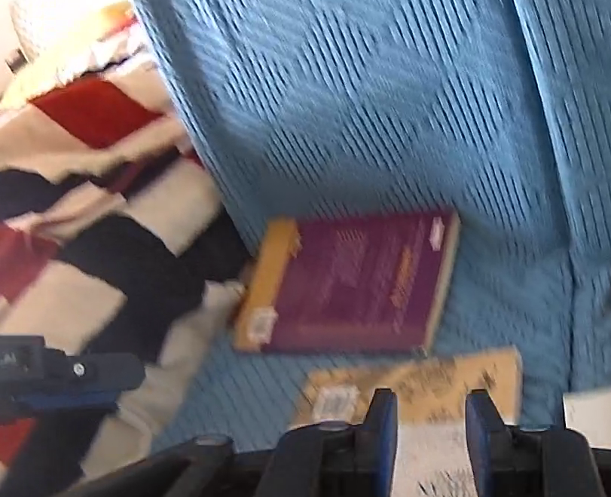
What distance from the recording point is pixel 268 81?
498mm

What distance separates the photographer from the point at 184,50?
20.63 inches

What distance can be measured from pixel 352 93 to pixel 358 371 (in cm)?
23.2

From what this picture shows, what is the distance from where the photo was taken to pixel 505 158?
42.5cm

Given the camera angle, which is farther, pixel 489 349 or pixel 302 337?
pixel 302 337

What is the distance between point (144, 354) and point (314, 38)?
1.080ft

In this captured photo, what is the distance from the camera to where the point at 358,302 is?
503mm

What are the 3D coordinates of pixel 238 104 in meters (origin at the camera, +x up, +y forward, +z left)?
(0.137, 0.528, 0.068)

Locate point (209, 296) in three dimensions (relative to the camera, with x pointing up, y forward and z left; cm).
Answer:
(-4.9, 58.5, 10.2)

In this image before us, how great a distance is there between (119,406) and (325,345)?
205 mm

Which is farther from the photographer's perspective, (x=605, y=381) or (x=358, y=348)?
(x=358, y=348)

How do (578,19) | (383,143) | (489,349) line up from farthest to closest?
1. (383,143)
2. (489,349)
3. (578,19)

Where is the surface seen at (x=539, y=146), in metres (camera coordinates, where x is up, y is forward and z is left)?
(0.081, 0.401, -0.177)

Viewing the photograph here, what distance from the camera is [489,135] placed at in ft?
1.39

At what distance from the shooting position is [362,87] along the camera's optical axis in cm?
45.5

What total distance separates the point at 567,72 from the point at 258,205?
1.126ft

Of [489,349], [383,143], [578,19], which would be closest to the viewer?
[578,19]

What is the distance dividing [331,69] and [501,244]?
0.703 ft

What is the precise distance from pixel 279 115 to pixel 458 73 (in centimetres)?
17.7

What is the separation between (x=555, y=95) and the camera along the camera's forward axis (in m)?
0.36

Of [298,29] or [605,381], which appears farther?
[298,29]

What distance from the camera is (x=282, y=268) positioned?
1.912 ft

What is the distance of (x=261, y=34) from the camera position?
0.47 metres
